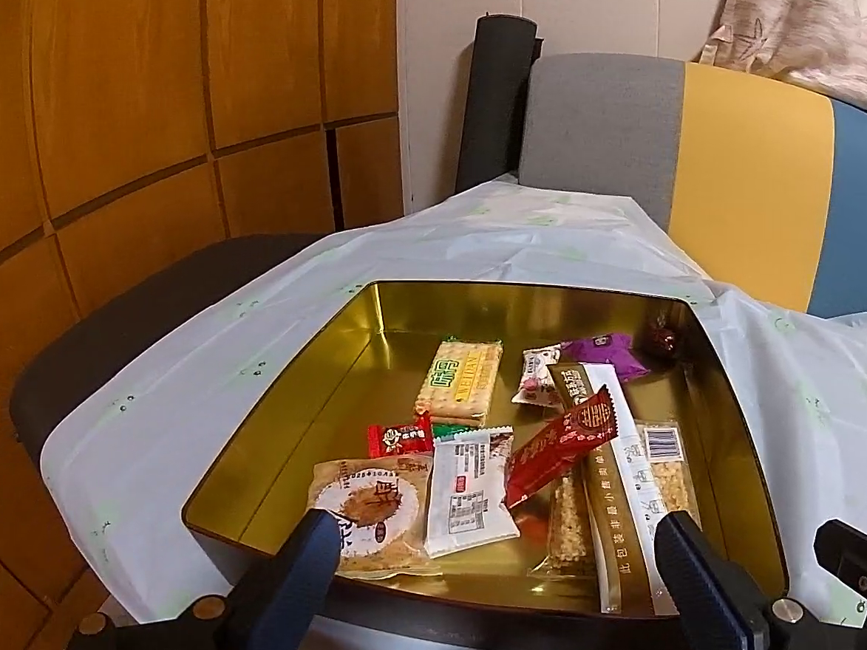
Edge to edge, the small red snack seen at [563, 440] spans 2.5 centimetres.
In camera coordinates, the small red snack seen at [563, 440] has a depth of 21.9 centimetres.
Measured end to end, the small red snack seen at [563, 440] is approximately 6.8 centimetres.
